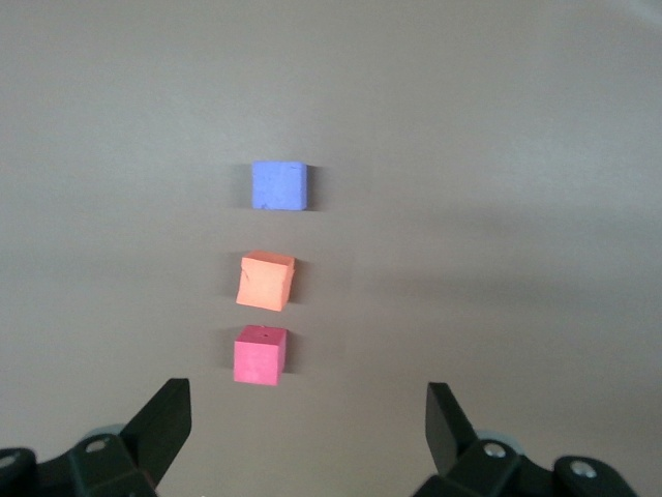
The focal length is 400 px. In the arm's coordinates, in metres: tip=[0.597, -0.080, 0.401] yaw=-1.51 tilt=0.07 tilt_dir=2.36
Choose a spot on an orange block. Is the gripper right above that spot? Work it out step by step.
Orange block: at (267, 271)
Going straight down, the gripper lands at: (342, 257)
Gap right in the image ≈ -0.096 m
Gap up in the image ≈ -0.009 m
Image right, in the arm's axes = (cos(yaw), sin(yaw)) = (cos(-1.51), sin(-1.51)) = (0.061, -0.998)
Image up, in the arm's axes = (-sin(yaw), cos(yaw)) = (0.998, 0.061)
Move = gap right * image right + gap up * image up = -0.096 * (0.061, -0.998) + (-0.009) * (0.998, 0.061) = (-0.015, 0.095) m
New position = tip + move = (0.597, -0.080) + (-0.015, 0.095) = (0.582, 0.015) m
Distance to move = sqrt((-0.015)^2 + 0.095^2) = 0.096 m
Lined up (within 0.02 m)? 0.096 >= 0.02, so no
